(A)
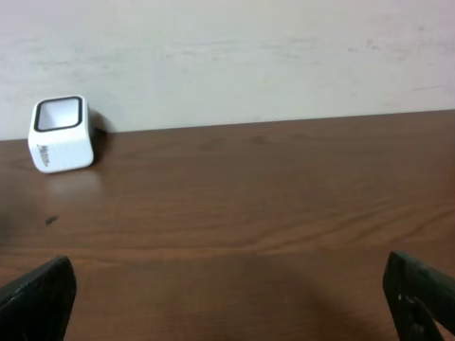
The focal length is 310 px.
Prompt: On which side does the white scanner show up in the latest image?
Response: Left

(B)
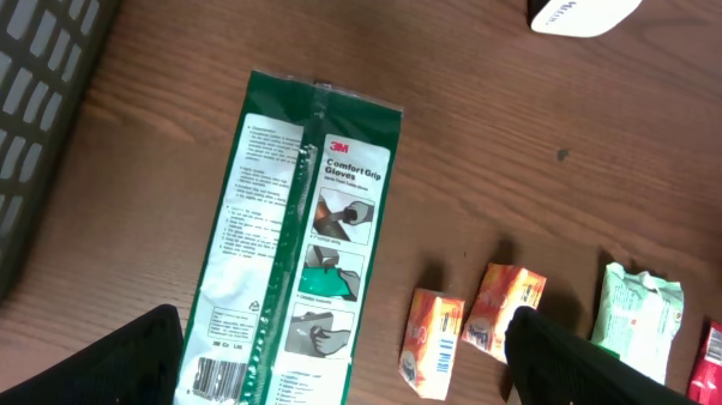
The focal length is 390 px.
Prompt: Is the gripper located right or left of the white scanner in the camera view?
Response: Left

